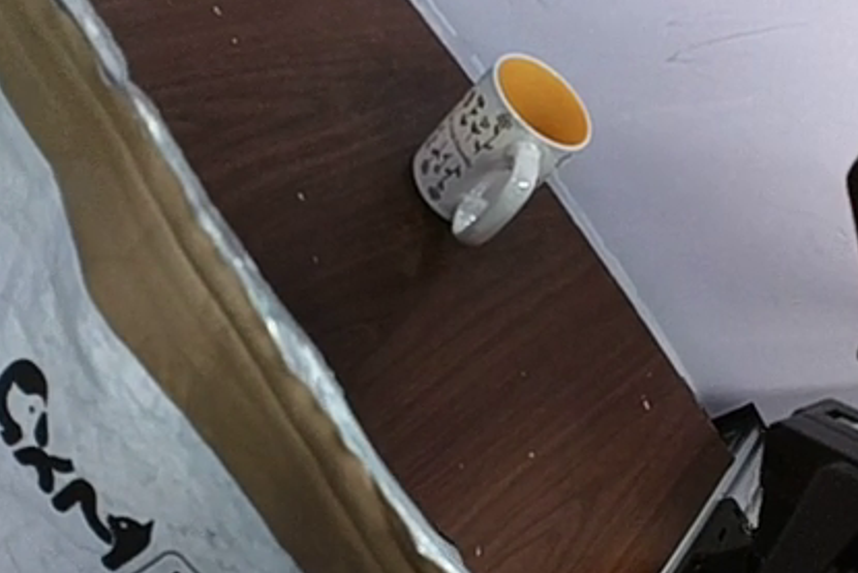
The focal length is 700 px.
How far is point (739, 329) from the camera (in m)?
0.642
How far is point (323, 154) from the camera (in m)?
0.489
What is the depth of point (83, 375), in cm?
9.9
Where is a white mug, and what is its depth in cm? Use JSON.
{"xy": [517, 125], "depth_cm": 44.0}
